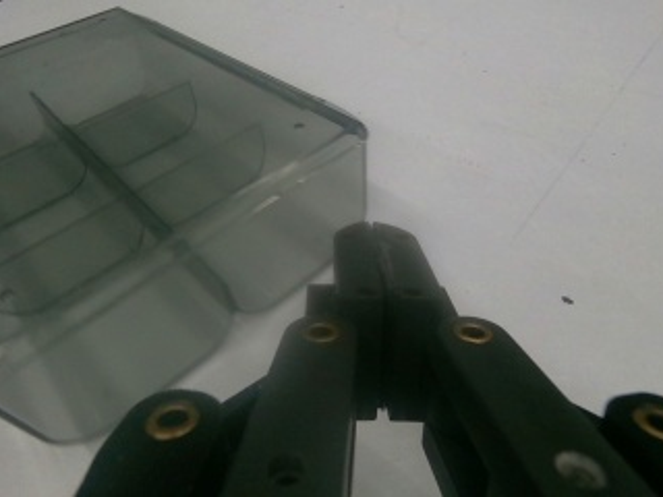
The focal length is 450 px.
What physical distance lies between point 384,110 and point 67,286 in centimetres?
16.9

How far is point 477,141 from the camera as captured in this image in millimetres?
211

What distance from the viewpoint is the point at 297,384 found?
0.200 ft

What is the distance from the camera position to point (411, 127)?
0.734ft

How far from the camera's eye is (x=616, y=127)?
0.212 metres

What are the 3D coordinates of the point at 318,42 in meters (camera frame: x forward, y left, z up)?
(0.301, 0.009, 0.138)

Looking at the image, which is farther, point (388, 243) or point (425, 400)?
point (388, 243)

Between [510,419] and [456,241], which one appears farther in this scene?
[456,241]

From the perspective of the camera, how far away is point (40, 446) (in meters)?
0.115

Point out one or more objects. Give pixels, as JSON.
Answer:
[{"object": "box", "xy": [106, 208]}]

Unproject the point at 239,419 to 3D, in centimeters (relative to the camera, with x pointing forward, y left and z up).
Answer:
(6.1, 1.2, -2.3)

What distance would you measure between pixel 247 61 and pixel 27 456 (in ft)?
0.812

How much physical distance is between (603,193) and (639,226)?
0.020m

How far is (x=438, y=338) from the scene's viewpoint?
0.071 meters

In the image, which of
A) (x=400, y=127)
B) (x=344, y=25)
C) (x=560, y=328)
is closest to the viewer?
(x=560, y=328)

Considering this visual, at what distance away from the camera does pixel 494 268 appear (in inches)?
6.28

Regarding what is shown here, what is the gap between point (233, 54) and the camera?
300 mm

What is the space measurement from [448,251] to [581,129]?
0.346ft
